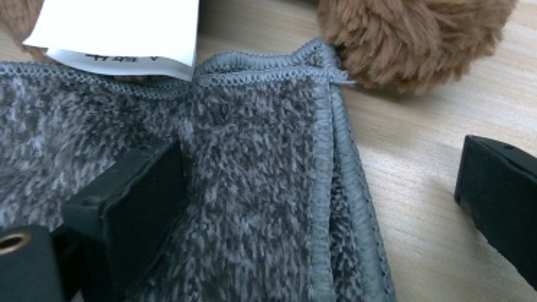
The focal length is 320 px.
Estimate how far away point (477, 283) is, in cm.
8.9
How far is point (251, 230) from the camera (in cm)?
8.2
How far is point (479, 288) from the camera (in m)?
0.088
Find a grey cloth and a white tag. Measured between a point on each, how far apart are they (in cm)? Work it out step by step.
Grey cloth: pixel (274, 240), depth ~ 8.0 cm
White tag: pixel (117, 16), depth ~ 8.8 cm
Gap across the image ~ 7.5 cm
Depth gap = 8.8 - 8.0 = 0.8 cm
Total distance = sqrt(gap across the image**2 + depth gap**2) = sqrt(7.5**2 + 0.8**2) = 7.5 cm
